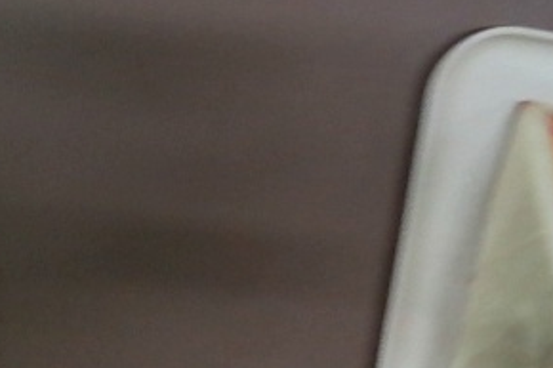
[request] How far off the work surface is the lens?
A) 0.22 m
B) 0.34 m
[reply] B) 0.34 m
